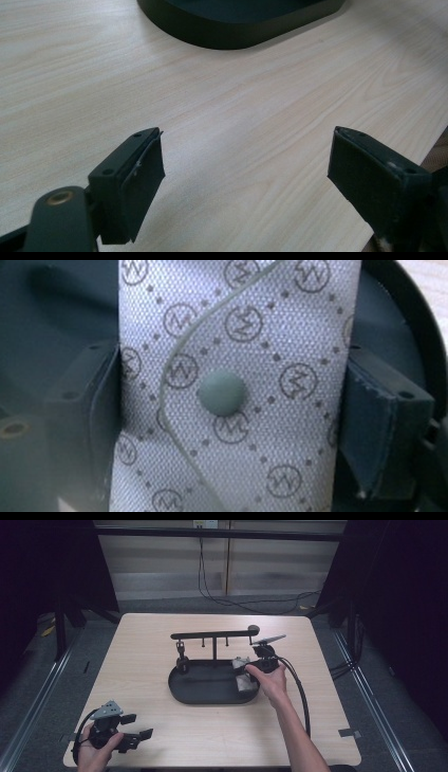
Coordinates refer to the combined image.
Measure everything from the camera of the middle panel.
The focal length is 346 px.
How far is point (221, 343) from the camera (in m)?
0.077
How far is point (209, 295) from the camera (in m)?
0.077
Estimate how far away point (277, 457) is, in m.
0.079
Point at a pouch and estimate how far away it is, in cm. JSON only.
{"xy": [235, 388], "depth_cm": 7.7}
